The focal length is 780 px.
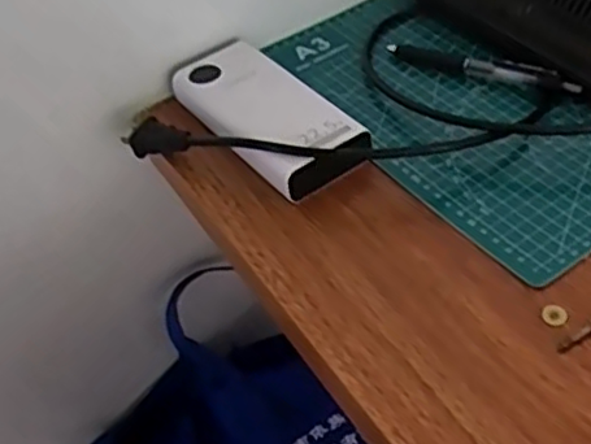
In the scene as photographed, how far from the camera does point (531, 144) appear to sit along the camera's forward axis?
49.9 centimetres

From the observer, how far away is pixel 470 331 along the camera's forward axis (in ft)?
1.33

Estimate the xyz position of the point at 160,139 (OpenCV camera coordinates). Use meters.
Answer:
(-0.091, -0.056, 0.536)

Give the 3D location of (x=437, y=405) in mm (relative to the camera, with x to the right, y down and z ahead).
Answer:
(69, 89, 378)

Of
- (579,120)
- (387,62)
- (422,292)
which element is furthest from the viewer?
(387,62)

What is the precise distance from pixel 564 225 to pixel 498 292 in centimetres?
6.6

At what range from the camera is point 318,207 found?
1.586 feet

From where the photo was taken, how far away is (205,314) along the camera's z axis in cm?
78.2

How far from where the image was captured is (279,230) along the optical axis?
0.47m

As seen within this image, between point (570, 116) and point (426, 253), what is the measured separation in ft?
0.51

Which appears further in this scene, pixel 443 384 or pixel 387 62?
pixel 387 62

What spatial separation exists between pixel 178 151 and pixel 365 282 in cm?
16.6

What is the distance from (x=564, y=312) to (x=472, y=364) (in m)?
0.06

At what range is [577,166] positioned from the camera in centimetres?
47.9

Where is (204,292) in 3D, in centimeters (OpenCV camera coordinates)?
(-8.7, 6.8, 75.4)

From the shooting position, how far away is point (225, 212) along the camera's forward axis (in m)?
0.48

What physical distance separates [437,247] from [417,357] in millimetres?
75

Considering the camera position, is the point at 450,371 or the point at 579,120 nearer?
the point at 450,371

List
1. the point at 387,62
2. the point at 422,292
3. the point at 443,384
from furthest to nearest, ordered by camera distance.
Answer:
the point at 387,62, the point at 422,292, the point at 443,384

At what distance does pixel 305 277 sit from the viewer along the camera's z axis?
43.9 cm

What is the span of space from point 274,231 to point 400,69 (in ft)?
0.58

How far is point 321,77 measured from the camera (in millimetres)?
571

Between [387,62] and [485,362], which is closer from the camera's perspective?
[485,362]
